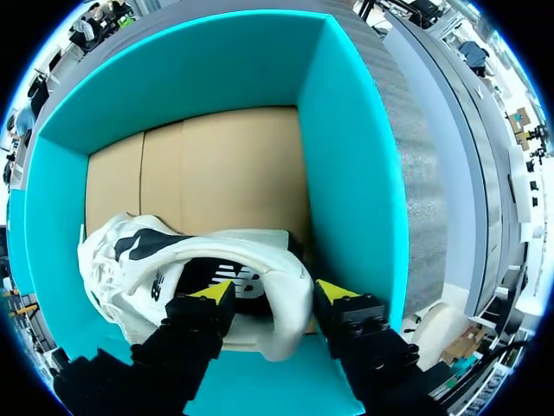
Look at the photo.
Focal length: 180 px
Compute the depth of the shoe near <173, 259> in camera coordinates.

Around 9.7cm

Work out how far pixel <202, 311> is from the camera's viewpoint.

Around 7.0cm

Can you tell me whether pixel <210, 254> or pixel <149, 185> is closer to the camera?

Pixel <210, 254>

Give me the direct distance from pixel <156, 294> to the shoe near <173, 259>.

Around 2.8cm

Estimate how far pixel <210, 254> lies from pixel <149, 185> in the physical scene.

Around 15.8cm

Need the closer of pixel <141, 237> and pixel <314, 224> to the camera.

Pixel <141, 237>

